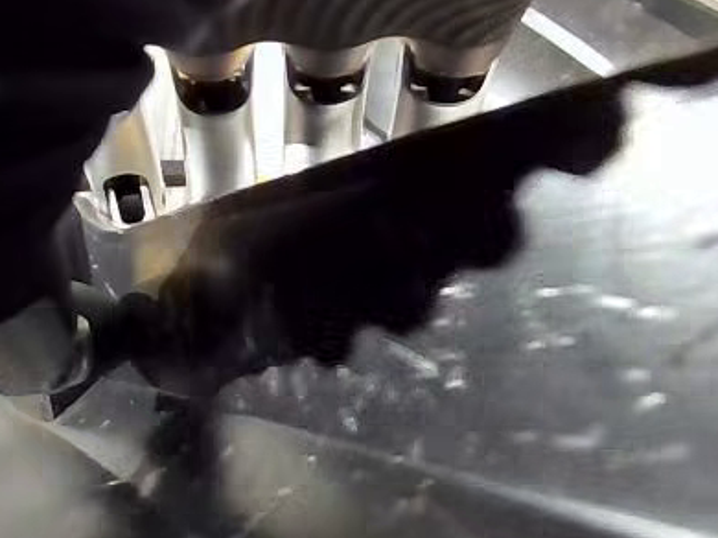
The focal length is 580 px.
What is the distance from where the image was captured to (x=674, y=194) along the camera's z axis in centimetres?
6.7

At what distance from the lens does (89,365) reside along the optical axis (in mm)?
101

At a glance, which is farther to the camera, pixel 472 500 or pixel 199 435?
pixel 199 435

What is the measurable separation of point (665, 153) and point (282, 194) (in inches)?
2.02

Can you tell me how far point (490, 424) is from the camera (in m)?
0.08

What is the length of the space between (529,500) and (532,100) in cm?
4.8

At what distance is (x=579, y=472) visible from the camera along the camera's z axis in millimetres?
70

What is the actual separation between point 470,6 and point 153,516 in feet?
0.30

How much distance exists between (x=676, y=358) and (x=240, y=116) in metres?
0.09

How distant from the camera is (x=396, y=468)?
3.39 inches

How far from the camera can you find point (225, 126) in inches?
4.77

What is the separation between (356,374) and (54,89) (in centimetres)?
5.6

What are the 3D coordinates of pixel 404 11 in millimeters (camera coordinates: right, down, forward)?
(6, -33, 80)

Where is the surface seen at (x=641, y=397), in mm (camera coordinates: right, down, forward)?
(32, 15, 71)

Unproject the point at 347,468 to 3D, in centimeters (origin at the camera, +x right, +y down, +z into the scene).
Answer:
(-0.2, 3.1, 8.9)

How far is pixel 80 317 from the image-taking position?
0.10 meters

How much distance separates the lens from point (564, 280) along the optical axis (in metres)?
0.07

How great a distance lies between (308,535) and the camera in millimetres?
78

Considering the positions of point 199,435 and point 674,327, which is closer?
point 674,327
